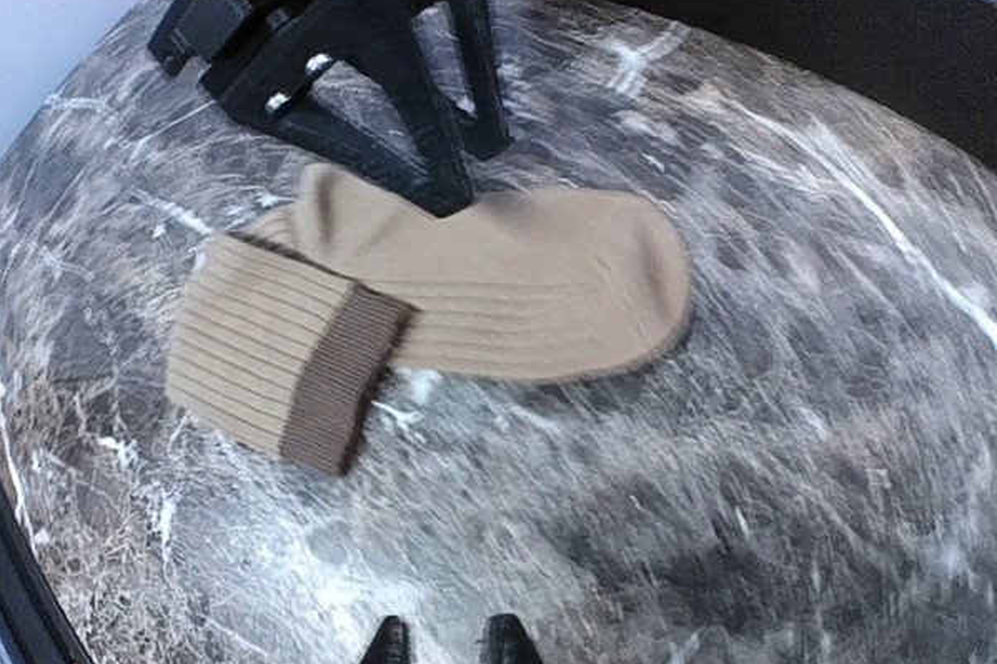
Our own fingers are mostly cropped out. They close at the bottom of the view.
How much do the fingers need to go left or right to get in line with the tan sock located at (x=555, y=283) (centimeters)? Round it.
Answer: right: 4
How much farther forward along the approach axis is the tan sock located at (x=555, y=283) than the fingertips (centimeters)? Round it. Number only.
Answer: 13
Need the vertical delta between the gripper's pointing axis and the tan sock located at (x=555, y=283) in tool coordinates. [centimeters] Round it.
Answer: up: 2
